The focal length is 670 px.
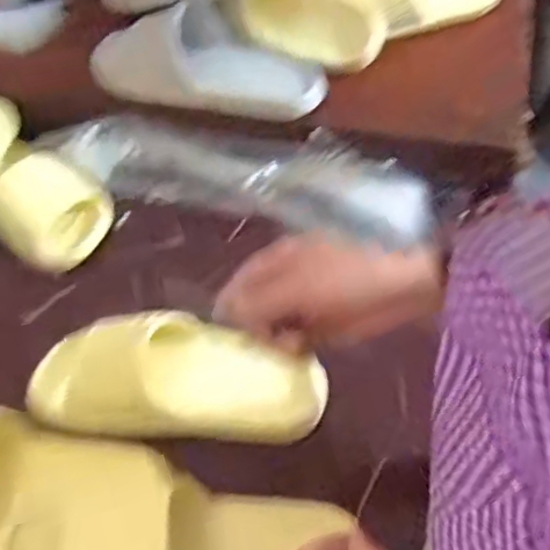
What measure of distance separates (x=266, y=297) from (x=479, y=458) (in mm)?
199

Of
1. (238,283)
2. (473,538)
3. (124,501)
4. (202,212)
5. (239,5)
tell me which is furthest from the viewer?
(202,212)

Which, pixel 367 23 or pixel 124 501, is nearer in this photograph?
pixel 124 501

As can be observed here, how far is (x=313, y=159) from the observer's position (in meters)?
0.70

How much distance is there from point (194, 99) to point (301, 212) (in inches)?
6.79

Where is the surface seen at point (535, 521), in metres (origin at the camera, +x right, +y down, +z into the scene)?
(0.088, 0.083, 0.233)

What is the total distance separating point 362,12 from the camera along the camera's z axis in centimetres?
75.9

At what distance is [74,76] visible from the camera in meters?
0.97

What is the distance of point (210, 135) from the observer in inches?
28.75

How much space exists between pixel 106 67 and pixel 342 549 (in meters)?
0.58

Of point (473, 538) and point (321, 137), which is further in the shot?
point (321, 137)

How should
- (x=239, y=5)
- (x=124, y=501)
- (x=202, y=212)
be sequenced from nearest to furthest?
(x=124, y=501), (x=239, y=5), (x=202, y=212)

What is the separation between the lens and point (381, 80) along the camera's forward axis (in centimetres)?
77.9

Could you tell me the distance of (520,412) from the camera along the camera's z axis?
0.807 feet

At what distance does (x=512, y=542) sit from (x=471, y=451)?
0.141ft

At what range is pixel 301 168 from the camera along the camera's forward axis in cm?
71.8

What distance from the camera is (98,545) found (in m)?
0.52

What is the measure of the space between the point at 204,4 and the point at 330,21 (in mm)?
138

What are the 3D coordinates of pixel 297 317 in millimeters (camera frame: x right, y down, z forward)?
(15, 27, 443)

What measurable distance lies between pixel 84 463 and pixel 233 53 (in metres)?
0.45

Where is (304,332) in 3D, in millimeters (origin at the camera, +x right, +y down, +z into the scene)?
(20, 38, 447)

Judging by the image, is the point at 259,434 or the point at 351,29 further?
the point at 351,29

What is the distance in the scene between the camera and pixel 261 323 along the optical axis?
17.60 inches
